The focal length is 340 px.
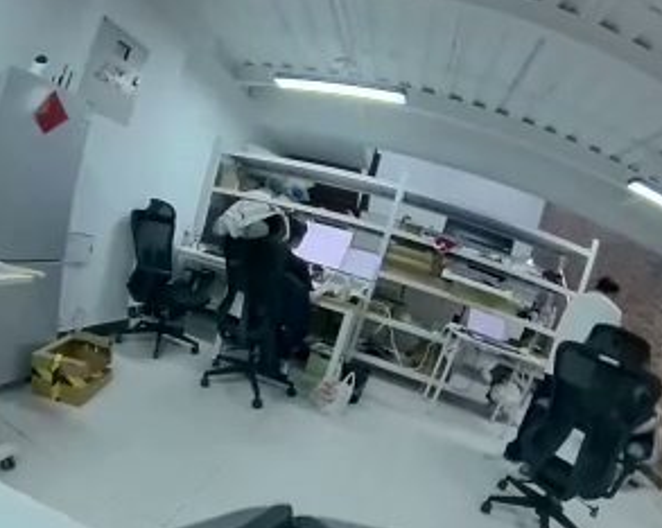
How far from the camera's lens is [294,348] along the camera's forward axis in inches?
78.64

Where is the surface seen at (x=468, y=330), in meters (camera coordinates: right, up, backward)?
(1.201, -0.536, -2.825)

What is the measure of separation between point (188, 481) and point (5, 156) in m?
1.585

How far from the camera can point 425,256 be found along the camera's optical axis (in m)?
3.185

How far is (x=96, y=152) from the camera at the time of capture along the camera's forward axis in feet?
6.181

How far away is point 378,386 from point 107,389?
2.264 metres

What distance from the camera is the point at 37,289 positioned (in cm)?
133.9

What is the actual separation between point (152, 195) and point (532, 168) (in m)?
3.737

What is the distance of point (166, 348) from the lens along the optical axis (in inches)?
93.65

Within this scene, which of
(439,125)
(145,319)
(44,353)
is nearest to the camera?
(44,353)

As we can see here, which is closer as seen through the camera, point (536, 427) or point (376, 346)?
point (536, 427)

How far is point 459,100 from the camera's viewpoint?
3275 millimetres

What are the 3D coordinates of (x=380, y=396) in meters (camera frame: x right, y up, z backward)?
(0.446, -1.108, -2.730)

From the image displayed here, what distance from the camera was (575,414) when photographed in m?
1.292

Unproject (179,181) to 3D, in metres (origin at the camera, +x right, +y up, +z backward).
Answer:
(-1.417, 0.839, -3.105)

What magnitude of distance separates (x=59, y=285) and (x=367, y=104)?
3.467 metres

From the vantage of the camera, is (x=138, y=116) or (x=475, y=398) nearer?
(x=138, y=116)

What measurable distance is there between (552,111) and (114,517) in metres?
4.060

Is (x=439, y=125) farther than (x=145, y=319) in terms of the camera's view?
Yes

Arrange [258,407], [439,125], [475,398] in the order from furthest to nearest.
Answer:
[439,125]
[475,398]
[258,407]

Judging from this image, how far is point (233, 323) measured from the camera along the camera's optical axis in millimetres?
1980

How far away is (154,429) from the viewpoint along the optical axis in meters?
1.365

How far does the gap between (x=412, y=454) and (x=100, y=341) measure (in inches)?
80.67
